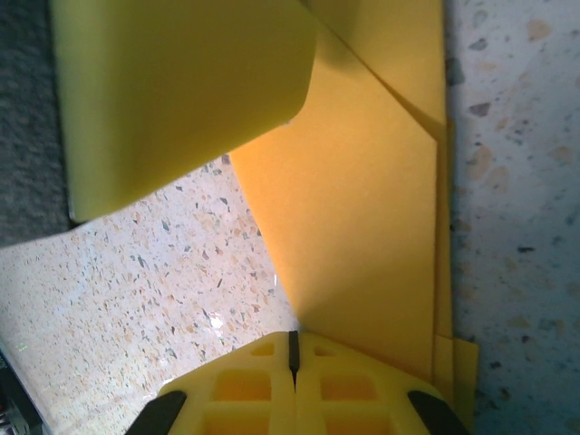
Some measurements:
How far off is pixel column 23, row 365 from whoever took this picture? 328 millimeters.
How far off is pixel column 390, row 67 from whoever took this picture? 62 millimeters.
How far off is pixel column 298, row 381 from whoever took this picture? 65 millimeters.
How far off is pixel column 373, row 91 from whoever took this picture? 64 millimeters.
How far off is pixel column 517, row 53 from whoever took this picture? 52 millimeters.
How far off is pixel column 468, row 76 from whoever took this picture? 57 millimeters.
